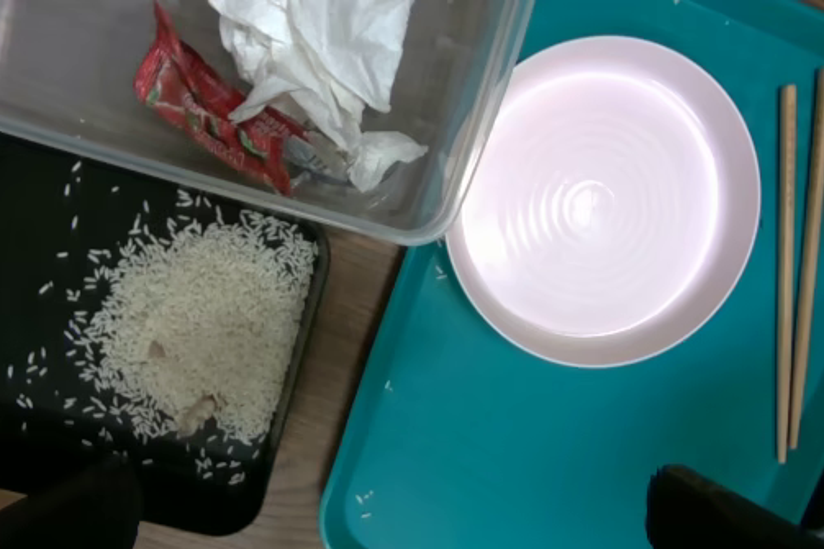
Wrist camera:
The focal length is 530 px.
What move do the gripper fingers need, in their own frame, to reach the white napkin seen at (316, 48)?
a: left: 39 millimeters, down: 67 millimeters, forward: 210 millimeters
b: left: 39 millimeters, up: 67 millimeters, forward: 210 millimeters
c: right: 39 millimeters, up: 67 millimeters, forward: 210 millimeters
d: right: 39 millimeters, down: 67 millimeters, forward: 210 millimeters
b
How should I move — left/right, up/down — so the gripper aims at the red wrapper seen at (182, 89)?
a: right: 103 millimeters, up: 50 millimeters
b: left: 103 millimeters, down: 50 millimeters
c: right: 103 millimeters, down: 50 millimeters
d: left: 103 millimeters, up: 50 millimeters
d
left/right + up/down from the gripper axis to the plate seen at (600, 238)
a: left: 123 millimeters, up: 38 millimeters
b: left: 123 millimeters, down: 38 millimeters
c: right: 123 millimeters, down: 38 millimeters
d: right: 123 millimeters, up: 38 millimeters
c
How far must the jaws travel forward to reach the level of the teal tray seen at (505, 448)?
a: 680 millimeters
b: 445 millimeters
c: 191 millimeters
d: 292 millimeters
c
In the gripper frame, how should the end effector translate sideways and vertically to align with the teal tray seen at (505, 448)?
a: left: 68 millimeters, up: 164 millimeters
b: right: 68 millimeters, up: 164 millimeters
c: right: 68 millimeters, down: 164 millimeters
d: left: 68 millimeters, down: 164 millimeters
c
